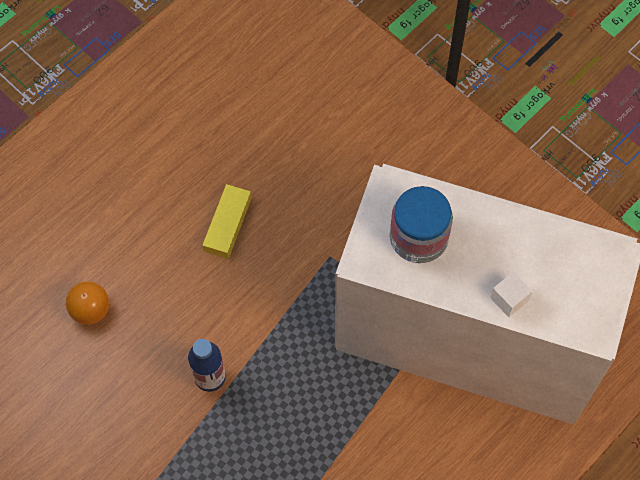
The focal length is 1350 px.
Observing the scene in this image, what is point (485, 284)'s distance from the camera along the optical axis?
2012mm

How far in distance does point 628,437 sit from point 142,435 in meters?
1.205

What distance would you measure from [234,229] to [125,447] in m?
0.426

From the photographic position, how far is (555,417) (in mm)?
2274

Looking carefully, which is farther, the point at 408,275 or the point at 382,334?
the point at 382,334

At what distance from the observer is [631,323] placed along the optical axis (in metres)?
2.350

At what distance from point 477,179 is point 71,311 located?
2.511 ft

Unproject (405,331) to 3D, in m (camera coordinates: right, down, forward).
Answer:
(0.135, 0.145, 2.136)

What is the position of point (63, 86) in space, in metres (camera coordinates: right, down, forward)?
(-0.633, -0.379, 3.329)

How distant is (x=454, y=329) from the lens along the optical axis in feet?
6.750

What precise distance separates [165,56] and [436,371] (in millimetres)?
812

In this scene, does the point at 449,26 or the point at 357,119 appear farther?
the point at 449,26

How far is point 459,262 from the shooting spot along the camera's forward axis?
79.76 inches

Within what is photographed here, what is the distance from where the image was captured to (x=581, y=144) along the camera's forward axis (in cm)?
325.7

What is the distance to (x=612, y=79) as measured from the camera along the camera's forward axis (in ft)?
10.919

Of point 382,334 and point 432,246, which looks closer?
point 432,246

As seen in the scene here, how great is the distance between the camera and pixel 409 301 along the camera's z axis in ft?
6.607
